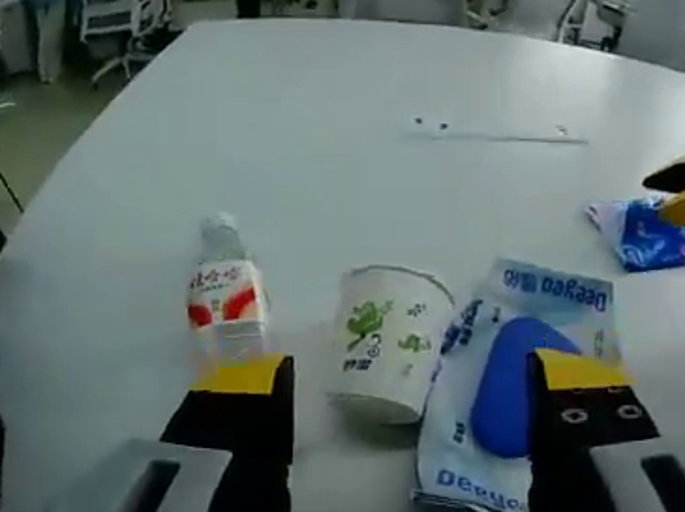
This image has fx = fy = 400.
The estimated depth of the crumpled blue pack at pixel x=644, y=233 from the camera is 13.1in.
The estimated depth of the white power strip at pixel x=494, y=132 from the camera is 19.1in.
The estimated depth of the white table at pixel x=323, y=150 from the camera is 17.3in.
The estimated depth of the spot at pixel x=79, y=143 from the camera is 17.4in.
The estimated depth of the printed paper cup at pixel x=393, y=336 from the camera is 8.2in.
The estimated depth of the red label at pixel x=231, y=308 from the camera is 8.8in.
